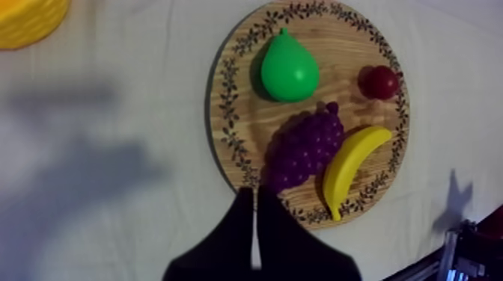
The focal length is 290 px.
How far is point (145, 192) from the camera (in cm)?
32.4
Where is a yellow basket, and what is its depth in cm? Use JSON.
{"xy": [26, 19], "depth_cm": 19.7}
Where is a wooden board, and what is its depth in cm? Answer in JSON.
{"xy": [232, 112], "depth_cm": 34.7}
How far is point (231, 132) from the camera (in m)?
0.347
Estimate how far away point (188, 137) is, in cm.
33.9
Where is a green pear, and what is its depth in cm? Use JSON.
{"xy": [289, 69], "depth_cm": 31.7}
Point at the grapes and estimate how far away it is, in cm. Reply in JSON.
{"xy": [306, 146], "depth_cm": 32.5}
